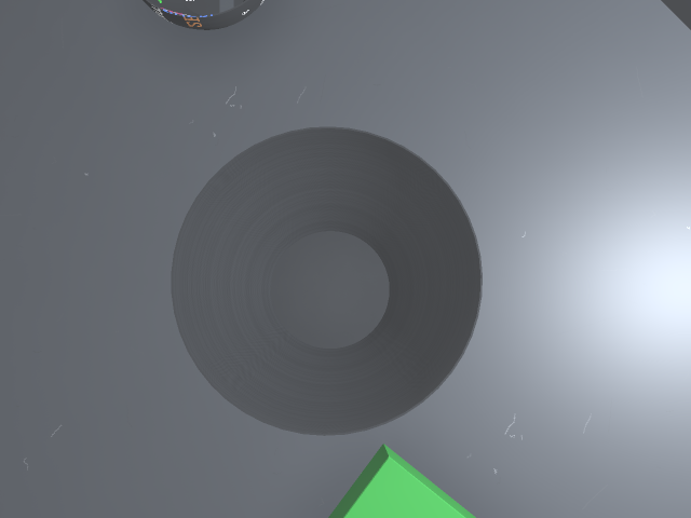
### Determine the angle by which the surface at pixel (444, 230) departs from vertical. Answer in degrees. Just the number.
30

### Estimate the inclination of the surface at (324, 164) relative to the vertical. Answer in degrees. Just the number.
32

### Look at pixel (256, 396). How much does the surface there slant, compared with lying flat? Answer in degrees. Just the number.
62

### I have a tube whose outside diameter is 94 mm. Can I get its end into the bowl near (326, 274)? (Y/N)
Y

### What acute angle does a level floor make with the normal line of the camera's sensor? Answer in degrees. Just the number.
81

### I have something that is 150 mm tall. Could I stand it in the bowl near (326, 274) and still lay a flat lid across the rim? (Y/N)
N

